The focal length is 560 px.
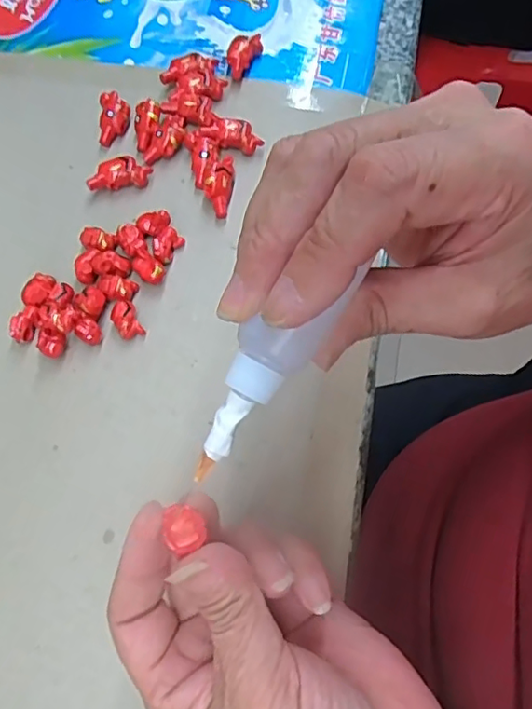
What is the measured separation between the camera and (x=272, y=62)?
382mm

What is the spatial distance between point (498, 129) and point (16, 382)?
0.829 ft

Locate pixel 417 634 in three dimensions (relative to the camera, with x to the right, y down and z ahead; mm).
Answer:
(69, 128, 257)

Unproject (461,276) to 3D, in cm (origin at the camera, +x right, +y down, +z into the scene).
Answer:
(5.8, -2.3, 16.9)

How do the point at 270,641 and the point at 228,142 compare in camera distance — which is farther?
the point at 228,142

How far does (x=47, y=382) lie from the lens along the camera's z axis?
0.29m

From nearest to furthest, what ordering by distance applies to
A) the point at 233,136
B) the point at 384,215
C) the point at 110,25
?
the point at 384,215, the point at 233,136, the point at 110,25

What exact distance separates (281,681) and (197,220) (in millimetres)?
248

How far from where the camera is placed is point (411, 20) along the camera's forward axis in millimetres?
411

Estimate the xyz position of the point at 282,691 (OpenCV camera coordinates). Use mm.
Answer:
(5, 101, 166)

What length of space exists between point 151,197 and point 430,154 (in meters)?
0.23

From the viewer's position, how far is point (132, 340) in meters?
0.30

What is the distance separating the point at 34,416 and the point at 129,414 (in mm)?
49

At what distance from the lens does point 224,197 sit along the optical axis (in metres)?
0.33

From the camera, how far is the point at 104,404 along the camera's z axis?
290 millimetres

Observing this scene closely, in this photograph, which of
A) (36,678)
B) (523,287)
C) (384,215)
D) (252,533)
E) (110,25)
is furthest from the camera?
(110,25)

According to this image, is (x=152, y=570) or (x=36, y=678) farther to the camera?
(x=36, y=678)

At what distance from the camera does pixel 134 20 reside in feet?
1.30

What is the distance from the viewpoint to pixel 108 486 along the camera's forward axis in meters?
0.27

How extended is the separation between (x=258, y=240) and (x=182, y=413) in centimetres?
15.1

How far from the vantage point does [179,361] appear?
0.30 metres

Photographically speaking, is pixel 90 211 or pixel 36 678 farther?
pixel 90 211

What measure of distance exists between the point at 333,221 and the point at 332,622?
0.480 ft
